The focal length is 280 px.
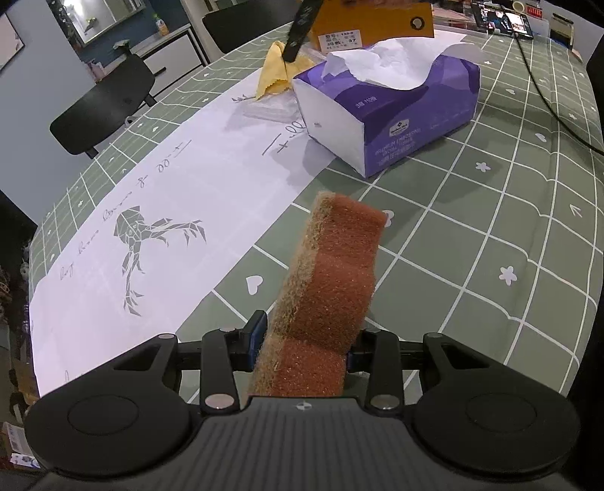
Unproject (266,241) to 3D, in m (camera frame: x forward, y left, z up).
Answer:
(0.215, 0.027, 0.008)

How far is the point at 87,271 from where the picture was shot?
267mm

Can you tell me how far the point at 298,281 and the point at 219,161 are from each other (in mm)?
236

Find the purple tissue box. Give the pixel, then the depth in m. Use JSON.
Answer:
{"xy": [396, 109], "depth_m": 0.170}

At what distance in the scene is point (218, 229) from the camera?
0.776 ft

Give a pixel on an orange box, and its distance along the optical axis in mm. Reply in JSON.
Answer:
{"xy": [374, 23], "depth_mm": 324}

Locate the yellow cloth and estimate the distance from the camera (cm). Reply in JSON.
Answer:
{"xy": [273, 74], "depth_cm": 32.1}

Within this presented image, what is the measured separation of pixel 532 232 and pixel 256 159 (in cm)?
25.9

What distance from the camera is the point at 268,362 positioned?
9.8cm

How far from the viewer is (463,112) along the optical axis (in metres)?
0.209

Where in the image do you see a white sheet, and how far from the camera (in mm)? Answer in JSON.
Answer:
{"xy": [170, 211], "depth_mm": 272}

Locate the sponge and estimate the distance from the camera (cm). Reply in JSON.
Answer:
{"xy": [328, 287], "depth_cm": 10.1}

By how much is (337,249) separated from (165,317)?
0.530ft

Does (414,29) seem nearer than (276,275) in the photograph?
No

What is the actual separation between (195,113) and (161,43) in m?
1.730

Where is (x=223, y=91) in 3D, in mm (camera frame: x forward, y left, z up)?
(417, 137, 276)

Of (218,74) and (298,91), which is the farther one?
(218,74)

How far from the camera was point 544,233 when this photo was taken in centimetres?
15.0

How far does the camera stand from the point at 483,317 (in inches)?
5.54

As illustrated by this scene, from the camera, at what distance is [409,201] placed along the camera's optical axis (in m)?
0.200

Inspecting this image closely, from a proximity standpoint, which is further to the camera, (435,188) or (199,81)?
(199,81)

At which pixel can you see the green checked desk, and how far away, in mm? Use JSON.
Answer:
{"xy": [471, 233], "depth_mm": 171}

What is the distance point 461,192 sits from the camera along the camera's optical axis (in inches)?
7.50
